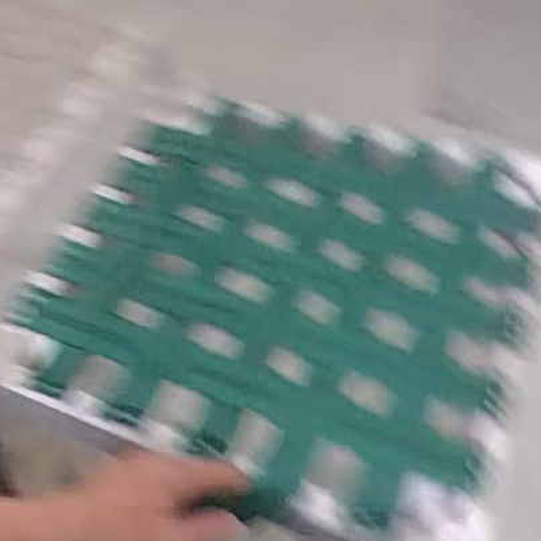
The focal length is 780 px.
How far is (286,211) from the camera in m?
0.791

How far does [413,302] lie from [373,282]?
0.043 meters

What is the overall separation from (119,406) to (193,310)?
11.9 cm

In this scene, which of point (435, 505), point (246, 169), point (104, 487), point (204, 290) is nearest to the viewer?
point (104, 487)

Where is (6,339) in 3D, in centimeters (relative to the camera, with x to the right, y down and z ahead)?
(-23.4, 6.1, 69.9)

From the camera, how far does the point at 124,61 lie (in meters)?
0.771

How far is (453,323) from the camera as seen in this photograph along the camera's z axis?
2.321ft

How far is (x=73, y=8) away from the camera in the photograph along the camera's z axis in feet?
2.339

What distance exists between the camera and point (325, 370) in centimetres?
67.5

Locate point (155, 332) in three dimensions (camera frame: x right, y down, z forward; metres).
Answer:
(-0.105, 0.057, 0.718)

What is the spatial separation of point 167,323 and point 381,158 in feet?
0.988

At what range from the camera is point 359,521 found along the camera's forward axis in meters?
0.595

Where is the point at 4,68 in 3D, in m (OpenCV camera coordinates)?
(-0.225, -0.171, 0.682)

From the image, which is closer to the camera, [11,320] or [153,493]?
[153,493]

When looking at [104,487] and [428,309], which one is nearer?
[104,487]

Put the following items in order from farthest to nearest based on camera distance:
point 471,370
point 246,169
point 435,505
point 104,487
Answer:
point 246,169 → point 471,370 → point 435,505 → point 104,487

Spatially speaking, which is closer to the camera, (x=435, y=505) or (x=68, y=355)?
(x=435, y=505)

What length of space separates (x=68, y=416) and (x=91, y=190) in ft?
0.828

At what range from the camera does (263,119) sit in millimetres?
889

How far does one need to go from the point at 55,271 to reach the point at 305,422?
11.40 inches

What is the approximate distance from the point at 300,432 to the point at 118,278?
9.44 inches

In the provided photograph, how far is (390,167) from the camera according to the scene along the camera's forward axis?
33.09 inches

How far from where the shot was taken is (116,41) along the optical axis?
778mm
